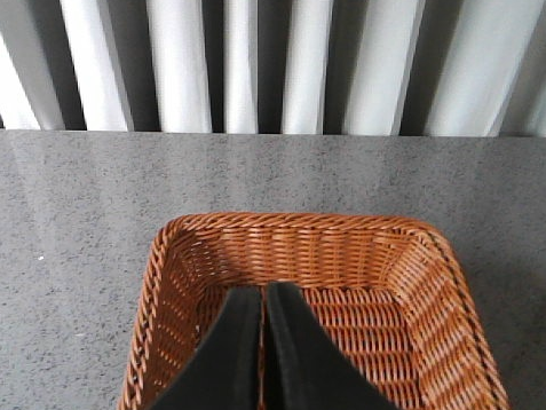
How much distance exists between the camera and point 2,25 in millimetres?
567

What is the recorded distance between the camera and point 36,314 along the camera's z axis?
0.48 metres

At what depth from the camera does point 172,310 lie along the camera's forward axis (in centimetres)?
43.6

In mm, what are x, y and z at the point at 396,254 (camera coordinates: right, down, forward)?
(107, 43, 487)

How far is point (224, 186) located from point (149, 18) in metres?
0.20

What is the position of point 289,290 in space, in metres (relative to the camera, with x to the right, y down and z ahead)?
(0.003, 0.016, 0.106)

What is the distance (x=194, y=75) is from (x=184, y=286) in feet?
0.87

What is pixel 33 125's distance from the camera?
66.3 centimetres

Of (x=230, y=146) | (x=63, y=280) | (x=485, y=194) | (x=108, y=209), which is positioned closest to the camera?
(x=63, y=280)

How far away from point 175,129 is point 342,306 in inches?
12.80

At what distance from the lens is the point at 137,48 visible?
62.9cm

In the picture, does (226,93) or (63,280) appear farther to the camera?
(226,93)

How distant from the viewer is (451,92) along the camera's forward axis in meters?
0.66

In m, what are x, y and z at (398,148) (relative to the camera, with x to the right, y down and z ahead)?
(0.152, -0.068, 0.675)

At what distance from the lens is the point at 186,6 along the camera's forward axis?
0.57 m

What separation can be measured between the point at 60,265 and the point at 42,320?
0.196 feet

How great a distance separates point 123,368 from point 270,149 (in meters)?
0.31

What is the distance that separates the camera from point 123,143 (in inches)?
25.82

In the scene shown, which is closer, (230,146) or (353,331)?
(353,331)

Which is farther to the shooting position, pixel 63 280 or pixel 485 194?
pixel 485 194

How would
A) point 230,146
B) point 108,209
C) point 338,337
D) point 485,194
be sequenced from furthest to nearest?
point 230,146
point 485,194
point 108,209
point 338,337

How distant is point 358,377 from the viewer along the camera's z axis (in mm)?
78

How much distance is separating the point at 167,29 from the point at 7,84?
19.3 cm
